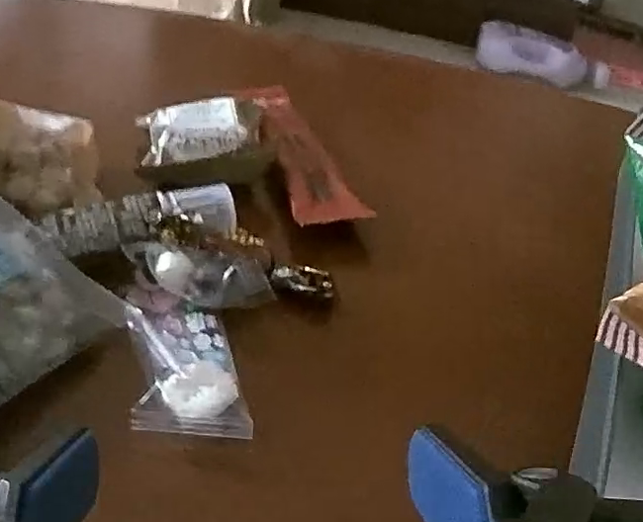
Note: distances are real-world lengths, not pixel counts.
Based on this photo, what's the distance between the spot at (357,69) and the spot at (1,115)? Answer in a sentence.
The actual distance between the spot at (357,69) and the spot at (1,115) is close to 23.1 cm.
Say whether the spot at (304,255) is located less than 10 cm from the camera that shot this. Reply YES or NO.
NO
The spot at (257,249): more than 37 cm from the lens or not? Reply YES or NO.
NO
